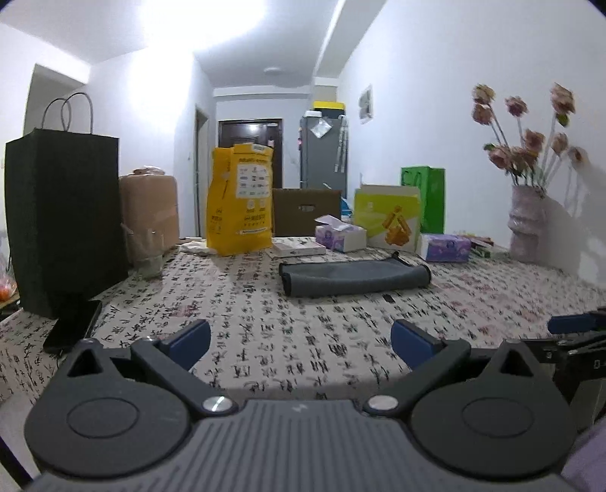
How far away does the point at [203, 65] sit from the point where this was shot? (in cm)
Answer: 315.6
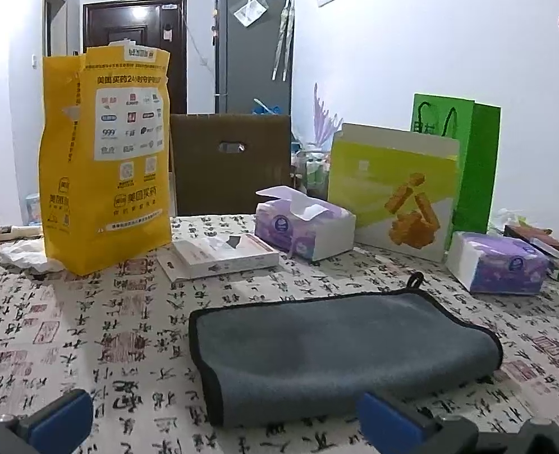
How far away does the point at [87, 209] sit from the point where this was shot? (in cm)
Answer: 49.8
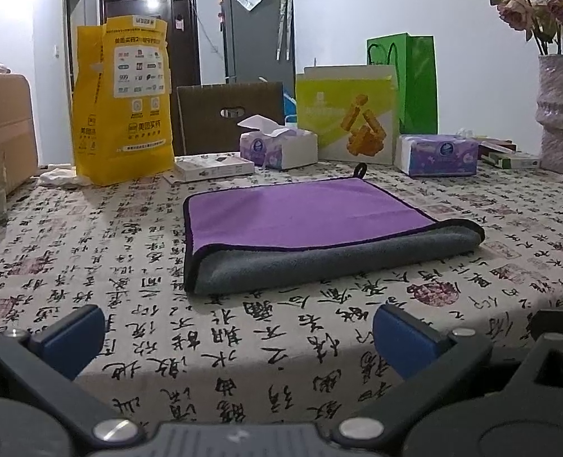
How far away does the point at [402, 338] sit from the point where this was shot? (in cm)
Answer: 11.8
